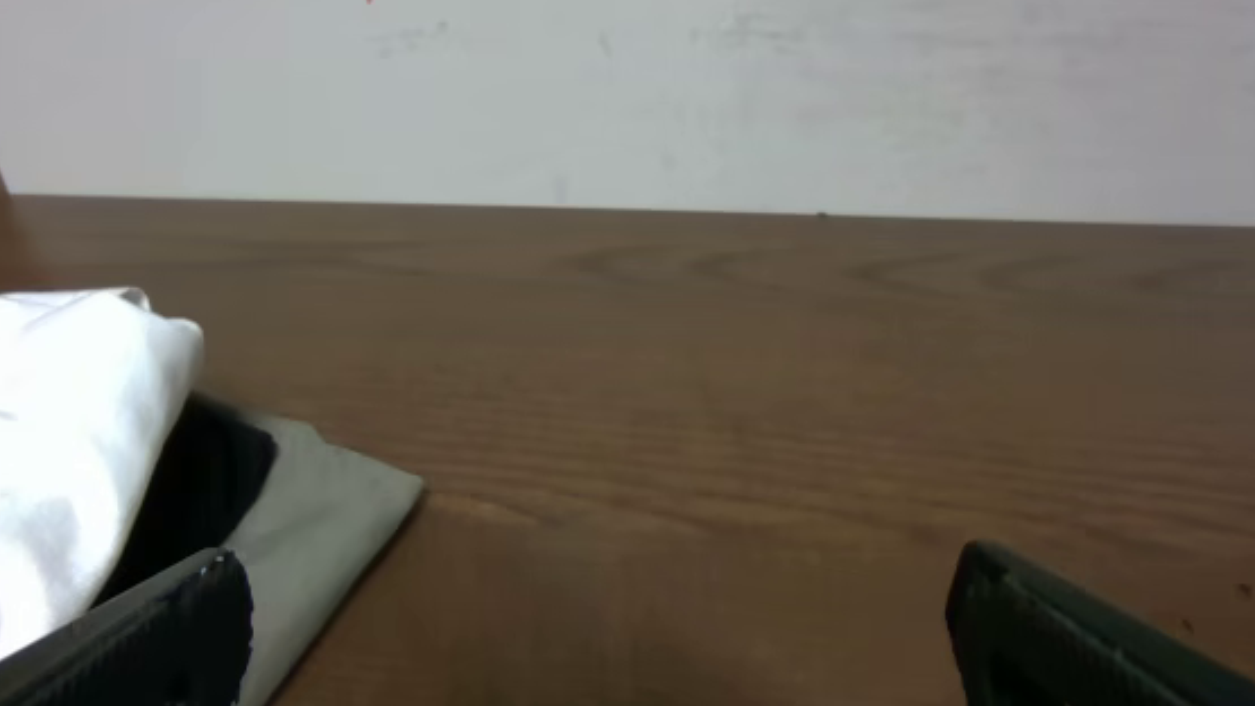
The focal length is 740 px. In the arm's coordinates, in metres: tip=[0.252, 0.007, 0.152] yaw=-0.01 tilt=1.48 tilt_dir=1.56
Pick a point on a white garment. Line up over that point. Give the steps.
White garment: pixel (23, 388)
Going straight down, the gripper lands: below the picture
Error right in the picture ≈ -0.174 m
Error up in the picture ≈ 0.120 m
Picture right, in the arm's axes = (cos(yaw), sin(yaw)) = (cos(-0.01), sin(-0.01)) = (1.000, -0.010)
Picture up, in the arm's axes = (-sin(yaw), cos(yaw)) = (0.010, 1.000)
Move = error right · picture right + error up · picture up = -0.174 · (1.000, -0.010) + 0.120 · (0.010, 1.000) = (-0.173, 0.122) m
Target = tip + move = (0.252, 0.007) + (-0.173, 0.122) = (0.079, 0.129) m
Distance to move = √((-0.173)² + 0.122²) = 0.212 m
Lined up before moving (within 0.02 m)? 0.212 ≥ 0.02, so no
